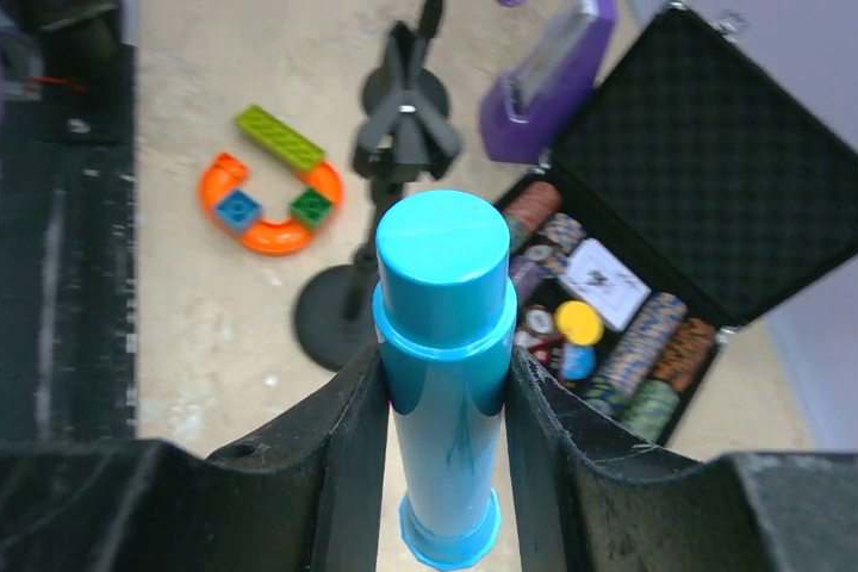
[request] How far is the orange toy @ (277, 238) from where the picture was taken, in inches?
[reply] Estimated at 19.9 inches.
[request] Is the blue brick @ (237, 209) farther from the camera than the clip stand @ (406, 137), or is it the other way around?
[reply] I'd go with the blue brick.
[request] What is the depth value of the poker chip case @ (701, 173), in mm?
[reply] Looks like 536 millimetres.
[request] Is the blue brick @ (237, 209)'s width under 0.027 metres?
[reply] No.
